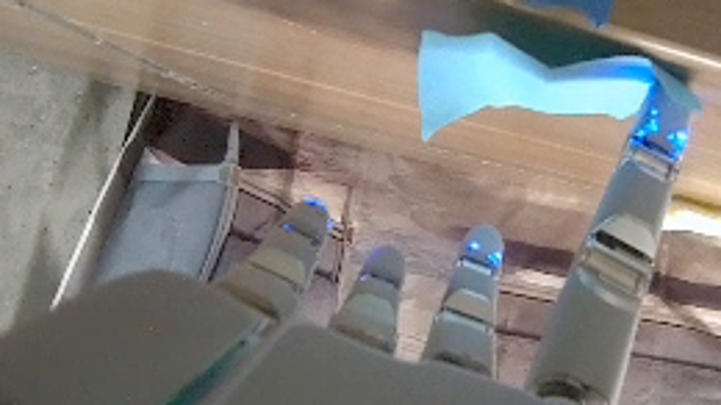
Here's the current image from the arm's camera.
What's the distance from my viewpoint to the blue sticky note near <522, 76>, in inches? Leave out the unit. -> 6.3
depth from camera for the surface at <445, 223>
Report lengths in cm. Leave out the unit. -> 86.3
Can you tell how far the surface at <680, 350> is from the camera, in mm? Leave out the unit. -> 796
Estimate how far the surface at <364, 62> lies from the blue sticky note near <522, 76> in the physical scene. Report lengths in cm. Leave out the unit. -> 10.6
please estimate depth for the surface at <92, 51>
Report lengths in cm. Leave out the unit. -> 52.7
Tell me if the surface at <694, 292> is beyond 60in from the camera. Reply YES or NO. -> NO.
